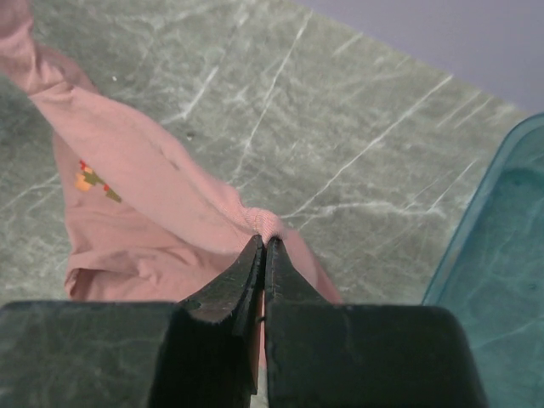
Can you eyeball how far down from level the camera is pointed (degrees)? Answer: 73
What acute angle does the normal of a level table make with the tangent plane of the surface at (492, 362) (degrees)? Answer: 90
